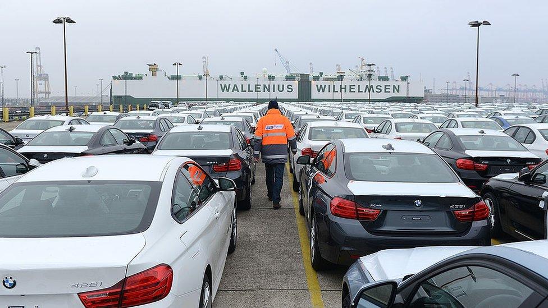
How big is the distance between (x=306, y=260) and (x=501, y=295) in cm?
429

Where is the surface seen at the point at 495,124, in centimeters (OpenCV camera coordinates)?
(717, -96, 1755)

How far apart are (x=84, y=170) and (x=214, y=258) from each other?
4.11 feet

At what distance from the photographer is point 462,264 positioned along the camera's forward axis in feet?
7.74

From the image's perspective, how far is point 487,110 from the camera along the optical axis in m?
37.1

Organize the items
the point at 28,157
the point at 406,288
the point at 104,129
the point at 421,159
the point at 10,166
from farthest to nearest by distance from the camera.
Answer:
1. the point at 104,129
2. the point at 28,157
3. the point at 10,166
4. the point at 421,159
5. the point at 406,288

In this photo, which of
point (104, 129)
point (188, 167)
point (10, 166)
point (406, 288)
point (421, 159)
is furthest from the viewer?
point (104, 129)

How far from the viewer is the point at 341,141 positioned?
684 cm

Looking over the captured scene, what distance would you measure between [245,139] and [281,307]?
758cm

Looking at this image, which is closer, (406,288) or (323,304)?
(406,288)

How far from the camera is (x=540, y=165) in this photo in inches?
252

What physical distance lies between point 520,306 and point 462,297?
1.71 ft

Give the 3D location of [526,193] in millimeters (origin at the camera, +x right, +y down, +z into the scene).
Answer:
(2923, 455, 6281)

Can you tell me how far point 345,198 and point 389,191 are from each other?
43 centimetres

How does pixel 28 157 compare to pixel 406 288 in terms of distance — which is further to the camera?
pixel 28 157

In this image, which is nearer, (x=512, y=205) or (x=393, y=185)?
(x=393, y=185)

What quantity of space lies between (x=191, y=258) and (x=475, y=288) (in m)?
1.87

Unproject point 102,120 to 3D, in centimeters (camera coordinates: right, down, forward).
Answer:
(-688, -133, 2177)

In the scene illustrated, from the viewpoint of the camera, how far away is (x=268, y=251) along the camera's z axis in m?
6.84

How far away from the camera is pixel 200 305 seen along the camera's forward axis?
3.85 meters

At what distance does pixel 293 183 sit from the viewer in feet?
39.0

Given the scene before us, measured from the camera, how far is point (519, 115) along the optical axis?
93.5 feet

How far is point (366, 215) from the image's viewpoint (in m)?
5.04
